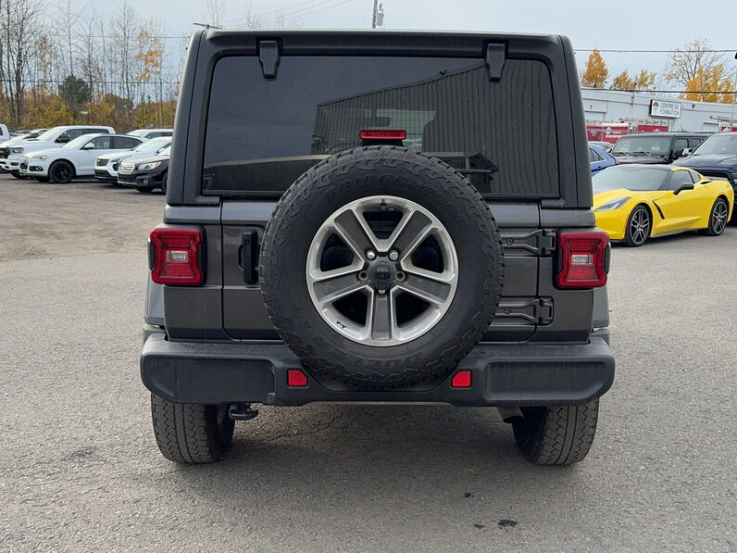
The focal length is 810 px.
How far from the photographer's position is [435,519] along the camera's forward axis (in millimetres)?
3514

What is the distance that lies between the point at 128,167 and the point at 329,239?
20.2 m

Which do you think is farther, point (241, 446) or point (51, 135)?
point (51, 135)

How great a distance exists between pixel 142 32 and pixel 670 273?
48945 mm

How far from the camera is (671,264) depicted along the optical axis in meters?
11.1

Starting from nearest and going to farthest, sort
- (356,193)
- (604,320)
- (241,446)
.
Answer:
(356,193) < (604,320) < (241,446)

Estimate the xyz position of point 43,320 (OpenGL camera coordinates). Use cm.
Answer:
(-292, -40, -727)

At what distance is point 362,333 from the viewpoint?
3.13 meters

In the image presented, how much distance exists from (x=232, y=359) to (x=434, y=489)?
3.92 ft

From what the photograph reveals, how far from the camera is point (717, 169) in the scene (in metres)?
16.3

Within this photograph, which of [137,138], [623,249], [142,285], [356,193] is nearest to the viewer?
[356,193]

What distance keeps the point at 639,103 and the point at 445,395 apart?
61.8 meters

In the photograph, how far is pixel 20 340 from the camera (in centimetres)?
655

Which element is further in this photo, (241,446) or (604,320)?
(241,446)

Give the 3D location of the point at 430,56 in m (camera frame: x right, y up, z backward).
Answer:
(0.27, 0.95, -3.46)

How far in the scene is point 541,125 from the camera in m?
3.45

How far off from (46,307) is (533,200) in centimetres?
589

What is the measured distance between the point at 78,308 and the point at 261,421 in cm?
377

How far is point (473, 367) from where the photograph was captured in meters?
3.34

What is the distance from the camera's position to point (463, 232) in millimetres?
3032

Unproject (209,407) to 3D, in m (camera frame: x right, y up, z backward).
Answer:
(-0.76, -0.62, -3.86)

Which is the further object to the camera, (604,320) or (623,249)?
(623,249)

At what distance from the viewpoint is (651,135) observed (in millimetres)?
21673
